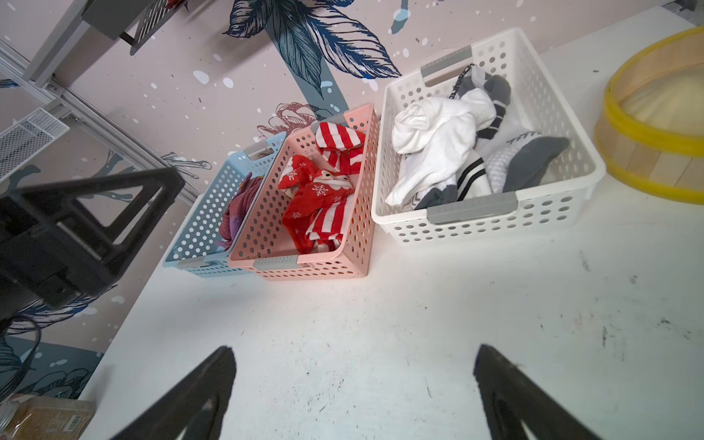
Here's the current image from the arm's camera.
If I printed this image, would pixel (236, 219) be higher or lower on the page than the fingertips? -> higher
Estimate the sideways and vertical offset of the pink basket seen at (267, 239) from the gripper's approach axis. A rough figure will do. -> left 157mm, then down 143mm
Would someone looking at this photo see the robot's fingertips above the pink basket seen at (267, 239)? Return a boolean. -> false
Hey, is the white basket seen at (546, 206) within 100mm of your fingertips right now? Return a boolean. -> false
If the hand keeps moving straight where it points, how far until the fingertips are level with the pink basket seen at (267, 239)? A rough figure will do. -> 319mm
